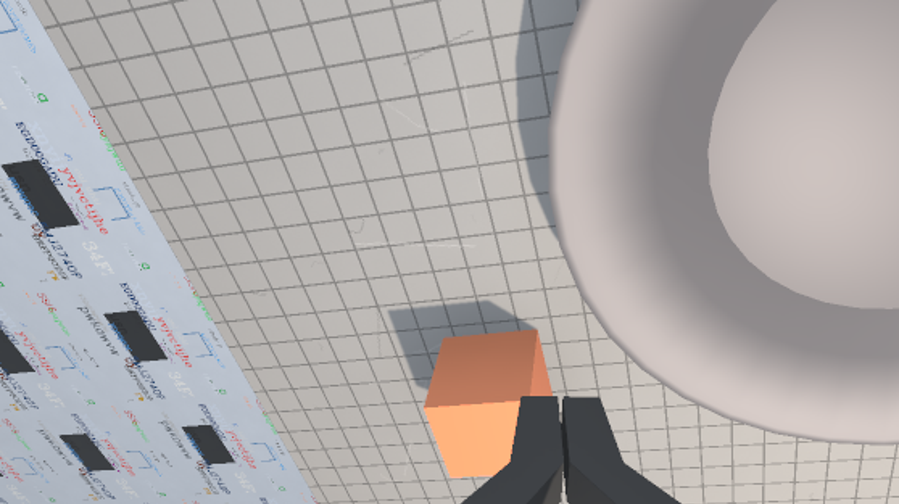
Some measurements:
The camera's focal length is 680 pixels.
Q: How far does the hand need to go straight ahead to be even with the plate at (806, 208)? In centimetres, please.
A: 9.9
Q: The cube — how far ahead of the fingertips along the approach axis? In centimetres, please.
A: 8.5
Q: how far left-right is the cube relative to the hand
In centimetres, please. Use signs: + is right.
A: -1.8
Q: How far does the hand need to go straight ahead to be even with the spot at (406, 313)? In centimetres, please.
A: 12.1
